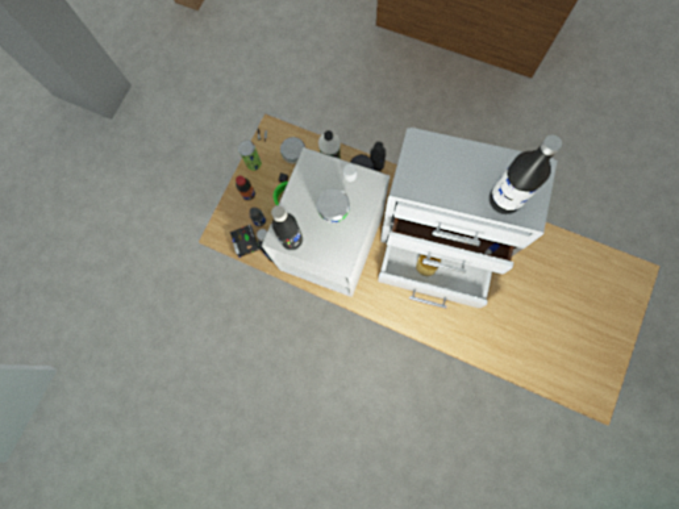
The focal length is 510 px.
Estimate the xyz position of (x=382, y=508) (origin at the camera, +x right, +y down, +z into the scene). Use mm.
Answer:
(186, 1116, 2299)

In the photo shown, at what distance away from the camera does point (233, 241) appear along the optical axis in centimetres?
163.1

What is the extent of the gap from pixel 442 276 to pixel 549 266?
32.8 cm

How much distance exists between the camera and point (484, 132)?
2686mm

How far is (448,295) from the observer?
1511 millimetres

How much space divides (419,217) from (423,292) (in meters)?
0.364

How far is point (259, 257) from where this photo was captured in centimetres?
164.7

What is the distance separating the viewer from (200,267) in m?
2.571

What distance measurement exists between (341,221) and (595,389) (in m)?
0.892

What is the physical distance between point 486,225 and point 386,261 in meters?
0.391

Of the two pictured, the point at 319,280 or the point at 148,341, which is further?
the point at 148,341

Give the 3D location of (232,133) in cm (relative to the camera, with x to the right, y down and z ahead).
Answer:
(-57.9, -65.3, 273.3)

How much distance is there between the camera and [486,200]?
1.217 metres

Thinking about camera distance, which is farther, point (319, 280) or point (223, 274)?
point (223, 274)

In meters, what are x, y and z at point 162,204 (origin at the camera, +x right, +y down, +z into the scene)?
(-0.930, -0.263, 2.654)

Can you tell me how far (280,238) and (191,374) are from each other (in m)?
1.507

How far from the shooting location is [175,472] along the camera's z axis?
2.355 meters

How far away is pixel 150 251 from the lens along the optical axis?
2.598 metres

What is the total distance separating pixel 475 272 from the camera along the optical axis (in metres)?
1.595

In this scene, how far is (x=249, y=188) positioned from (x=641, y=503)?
83.44 inches
